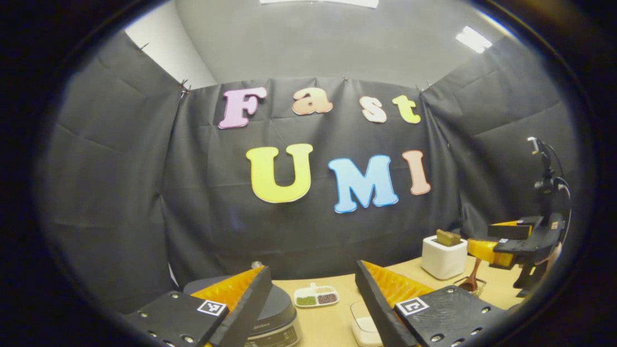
From where the picture was taken, the white chopstick holder at <443, 256> is about 41 cm away.
The point at <339, 96> is at a depth of 109 cm.
Of the point at <328, 153> and the point at <405, 269>, the more remote from the camera is the point at <328, 153>.
The z-distance from the camera to the point at <201, 84> is 214 cm.
Measured from the camera, the point at <403, 142> sits behind the point at <242, 266> by 26 cm.
The point at <181, 266> lies at roughly 64 cm from the camera.
